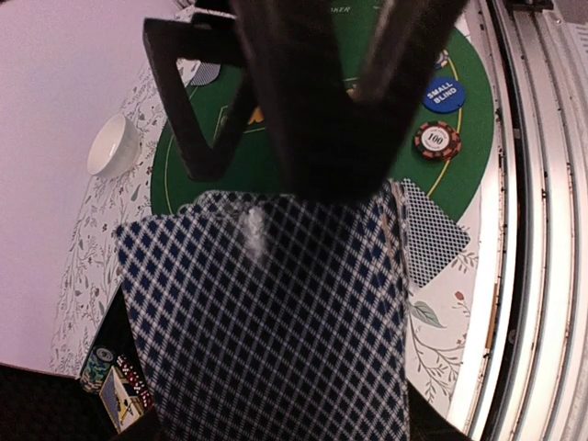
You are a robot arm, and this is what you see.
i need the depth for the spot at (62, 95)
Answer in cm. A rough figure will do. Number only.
50
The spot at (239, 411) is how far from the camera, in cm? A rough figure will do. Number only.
6
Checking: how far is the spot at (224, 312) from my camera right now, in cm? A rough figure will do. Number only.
6
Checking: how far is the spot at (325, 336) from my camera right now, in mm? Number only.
62
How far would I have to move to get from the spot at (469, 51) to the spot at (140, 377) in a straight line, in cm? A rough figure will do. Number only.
56
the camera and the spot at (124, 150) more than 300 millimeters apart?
Yes.
